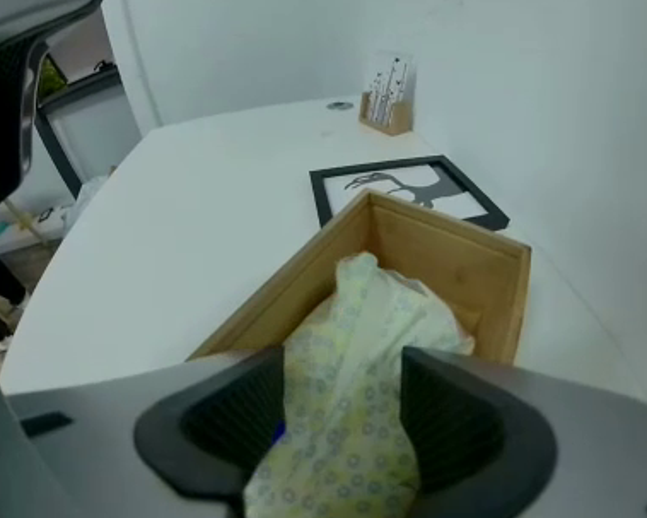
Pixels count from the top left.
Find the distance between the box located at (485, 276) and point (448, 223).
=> Approximately 4.6 centimetres.
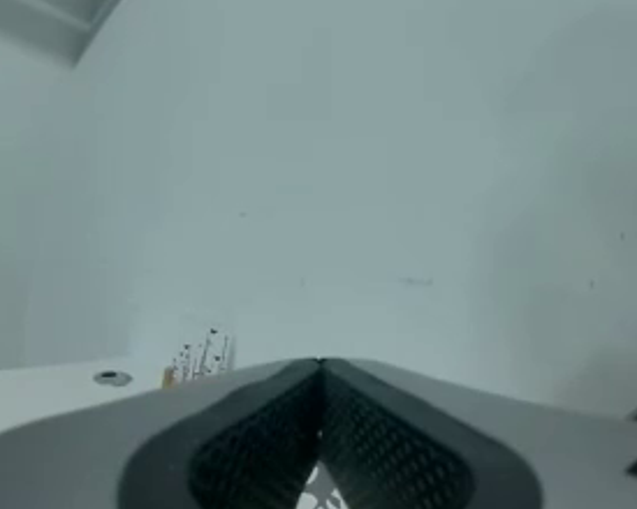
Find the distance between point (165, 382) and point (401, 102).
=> Approximately 54.1 centimetres.
